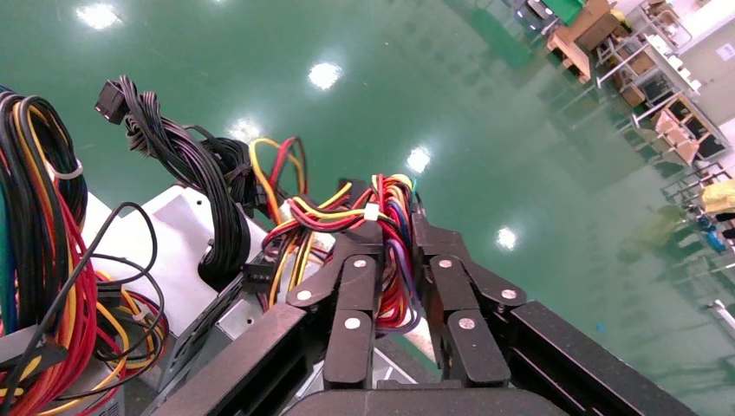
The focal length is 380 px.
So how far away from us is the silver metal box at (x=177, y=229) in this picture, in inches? 8.5 inches
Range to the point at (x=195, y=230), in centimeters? 22.2 centimeters
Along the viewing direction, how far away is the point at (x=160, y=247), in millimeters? 205 millimeters
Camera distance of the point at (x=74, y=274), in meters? 0.114 meters
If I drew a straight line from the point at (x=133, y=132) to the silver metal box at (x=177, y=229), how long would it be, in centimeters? 7.7 centimeters
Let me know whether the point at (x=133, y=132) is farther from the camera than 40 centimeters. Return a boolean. false
